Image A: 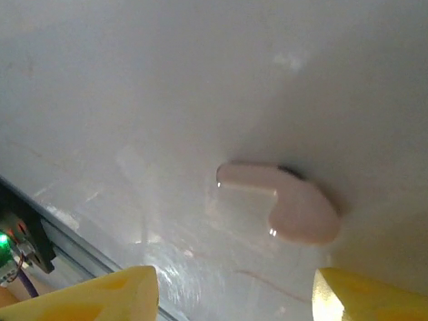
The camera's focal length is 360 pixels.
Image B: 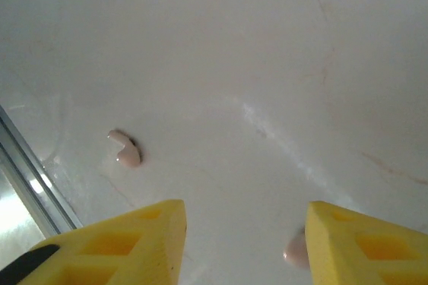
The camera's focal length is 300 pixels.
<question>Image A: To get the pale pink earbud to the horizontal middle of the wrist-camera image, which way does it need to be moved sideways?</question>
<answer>left</answer>
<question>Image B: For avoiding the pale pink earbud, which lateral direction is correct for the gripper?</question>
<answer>right</answer>
